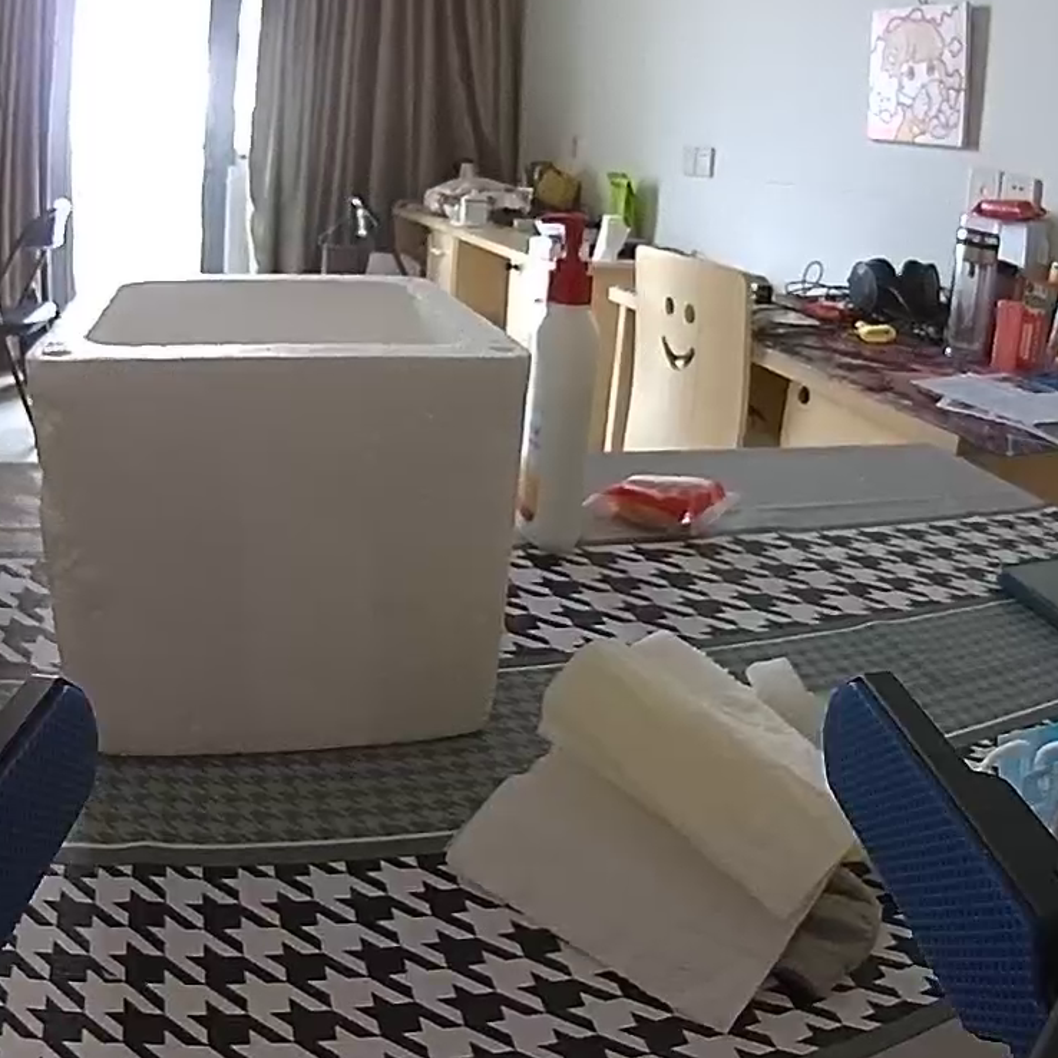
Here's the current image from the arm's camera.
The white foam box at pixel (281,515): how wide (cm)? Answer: Approx. 16.7 centimeters
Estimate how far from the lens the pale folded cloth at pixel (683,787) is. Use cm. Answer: Approx. 25.5 centimeters
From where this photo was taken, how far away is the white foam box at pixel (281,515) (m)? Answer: Approx. 0.296 meters
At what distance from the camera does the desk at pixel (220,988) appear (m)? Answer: Approx. 0.215 meters
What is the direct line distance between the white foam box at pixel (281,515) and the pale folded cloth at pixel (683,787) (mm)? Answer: Approx. 160 millimeters
